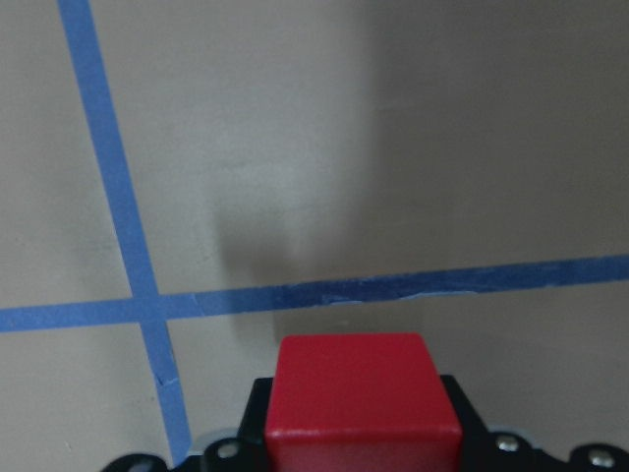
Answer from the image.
- Between pixel (146, 212) and pixel (182, 332), what's the distance? Give it in millimeters. Leave out the unit.
= 48
- Can you tell how far pixel (64, 219) is from the camera? Give it in millimeters. Leave out the unit.
= 162
- Check whether the distance from the camera to pixel (337, 54) is below 290 mm.
= yes
- How far is pixel (182, 332) from me, looking through this camera? Give it in millimeters. Leave out the unit.
= 174
- What's the distance from my viewpoint to pixel (513, 405)? Give it in millimeters. Leave out the unit.
= 178
- In this picture, how far from the camera is pixel (24, 422)? Give it in millimeters. Leave out the unit.
= 189
